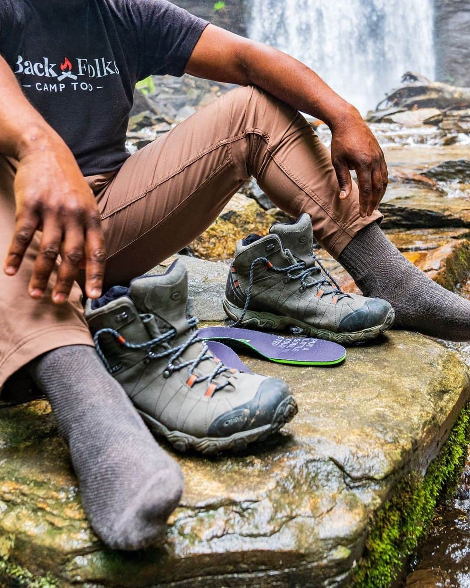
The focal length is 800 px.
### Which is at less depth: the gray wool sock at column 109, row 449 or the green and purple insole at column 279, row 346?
gray wool sock

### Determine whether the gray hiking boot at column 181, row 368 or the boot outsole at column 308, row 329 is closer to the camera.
gray hiking boot

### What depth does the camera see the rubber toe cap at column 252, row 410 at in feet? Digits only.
3.2

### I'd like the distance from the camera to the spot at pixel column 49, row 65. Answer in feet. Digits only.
4.2

